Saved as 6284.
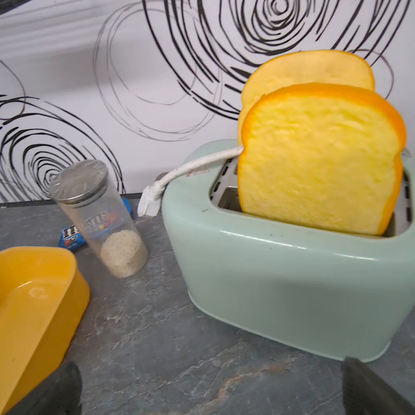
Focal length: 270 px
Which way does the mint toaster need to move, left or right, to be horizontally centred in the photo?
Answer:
left
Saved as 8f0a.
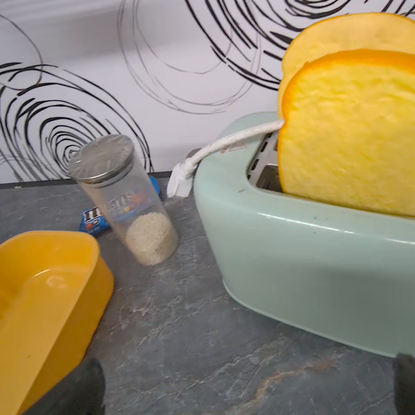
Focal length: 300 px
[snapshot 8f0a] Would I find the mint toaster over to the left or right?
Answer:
right
